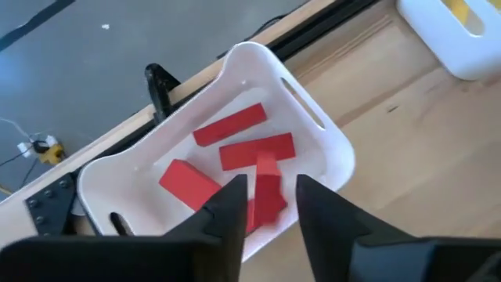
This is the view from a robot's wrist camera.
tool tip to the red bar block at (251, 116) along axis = 171 millimeters.
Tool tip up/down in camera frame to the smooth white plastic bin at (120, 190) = Down.
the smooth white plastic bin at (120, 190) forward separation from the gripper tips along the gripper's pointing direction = 116 millimeters.
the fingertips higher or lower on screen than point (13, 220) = Higher.
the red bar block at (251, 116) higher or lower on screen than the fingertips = Higher.
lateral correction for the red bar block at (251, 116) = 11 millimeters to the left.
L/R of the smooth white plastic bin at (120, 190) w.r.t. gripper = Left.
